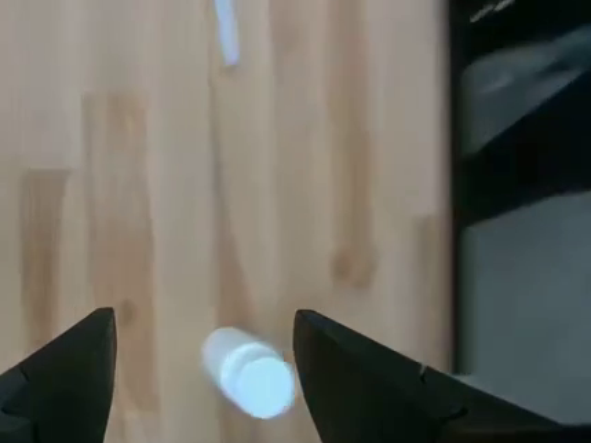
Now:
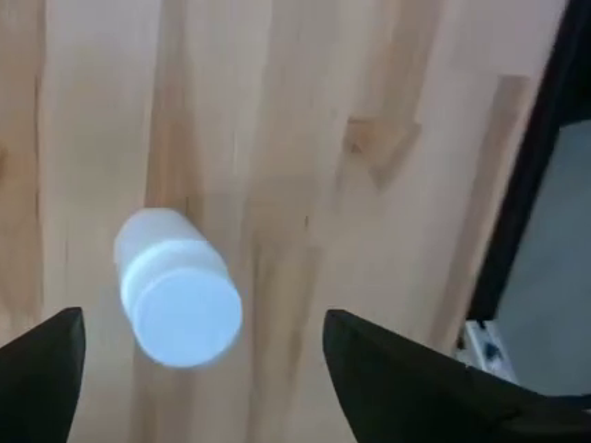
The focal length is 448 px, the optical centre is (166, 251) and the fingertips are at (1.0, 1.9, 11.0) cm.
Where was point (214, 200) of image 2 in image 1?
[261, 316]
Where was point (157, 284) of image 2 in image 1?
[244, 370]
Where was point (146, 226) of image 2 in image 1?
[225, 339]
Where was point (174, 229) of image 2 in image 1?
[243, 338]
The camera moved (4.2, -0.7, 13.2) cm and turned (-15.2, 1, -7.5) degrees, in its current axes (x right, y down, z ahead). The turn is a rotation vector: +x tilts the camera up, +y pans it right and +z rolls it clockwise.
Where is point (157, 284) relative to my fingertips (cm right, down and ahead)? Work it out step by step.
Same point in image 1: (244, 370)
Lens distortion: small
Without the rotation = (244, 370) rotated by (15.2, -1, 7.5) degrees = (225, 257)
Parallax in x = 225 − 157 = 68 px
Pixels from centre = 225 − 166 = 59 px
Depth = (focal length × move right − pixels from centre × move ahead) ÷ parallax = (448 × 4.2 − 59 × 13.2) ÷ 68 = (1881.6 − 778.8) ÷ 68 = 1102.8 ÷ 68 = 16.2 cm
Right of the camera = (x − centre x) × depth ÷ focal length = (157 − 166) × 16.2 ÷ 448 = -0.3 cm
Down from the camera = (y − centre y) × depth ÷ focal length = (284 − 251) × 16.2 ÷ 448 = 1.2 cm
Offset = (right, down, depth) − fingertips = (-0.3, 1.2, 16.2) − (1.0, 1.9, 11.0) = (-1.3, -0.7, 5.2) cm
Between the fingers? no
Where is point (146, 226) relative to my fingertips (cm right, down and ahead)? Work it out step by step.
Same point in image 1: (225, 339)
Lens distortion: small
Without the rotation = (225, 339) rotated by (15.2, -1, 7.5) degrees = (212, 226)
Parallax in x = 212 − 146 = 66 px
Pixels from centre = 212 − 166 = 46 px
Depth = (focal length × move right − pixels from centre × move ahead) ÷ parallax = (448 × 4.2 − 46 × 13.2) ÷ 66 = (1881.6 − 607.2) ÷ 66 = 1274.4 ÷ 66 = 19.3 cm
Right of the camera = (x − centre x) × depth ÷ focal length = (146 − 166) × 19.3 ÷ 448 = -0.9 cm
Down from the camera = (y − centre y) × depth ÷ focal length = (226 − 251) × 19.3 ÷ 448 = -1.1 cm
Offset = (right, down, depth) − fingertips = (-0.9, -1.1, 19.3) − (1.0, 1.9, 11.0) = (-1.9, -3.0, 8.3) cm
Between the fingers? no
